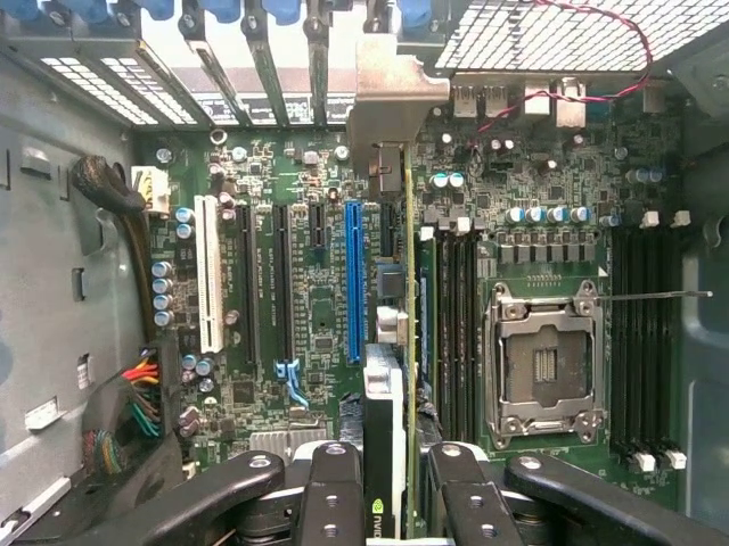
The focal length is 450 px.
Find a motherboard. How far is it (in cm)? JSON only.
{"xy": [545, 221], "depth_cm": 27.1}
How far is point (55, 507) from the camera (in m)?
0.163
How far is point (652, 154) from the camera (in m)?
0.275
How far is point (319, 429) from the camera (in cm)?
26.5
